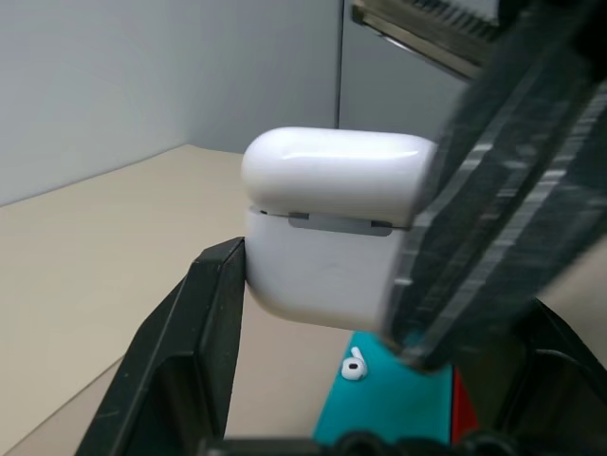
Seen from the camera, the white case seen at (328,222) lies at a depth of 3 in.
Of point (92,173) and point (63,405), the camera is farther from point (92,173).
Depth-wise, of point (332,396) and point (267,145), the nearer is point (267,145).
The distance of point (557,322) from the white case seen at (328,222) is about 2 in.
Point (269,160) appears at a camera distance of 3 in.
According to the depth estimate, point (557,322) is 3 in from the camera.
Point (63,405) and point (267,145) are 11 in apart.
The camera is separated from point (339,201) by 3 in.
